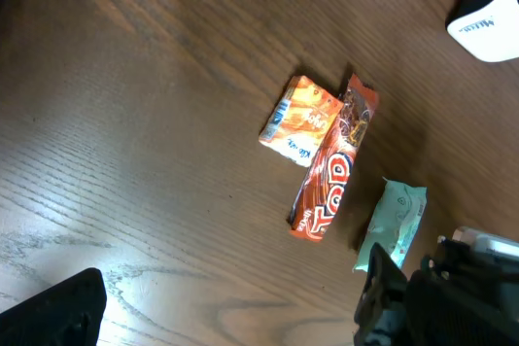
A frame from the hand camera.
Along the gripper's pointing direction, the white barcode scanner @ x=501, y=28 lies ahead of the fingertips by 283 mm.
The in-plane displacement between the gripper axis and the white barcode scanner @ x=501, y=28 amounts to 254 mm right and 67 mm up.
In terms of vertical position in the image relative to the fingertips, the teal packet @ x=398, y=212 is further up.
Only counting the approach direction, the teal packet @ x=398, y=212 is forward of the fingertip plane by 239 mm.
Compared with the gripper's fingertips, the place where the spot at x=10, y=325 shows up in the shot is lower.
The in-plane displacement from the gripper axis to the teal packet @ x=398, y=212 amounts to 169 mm right and 127 mm down.
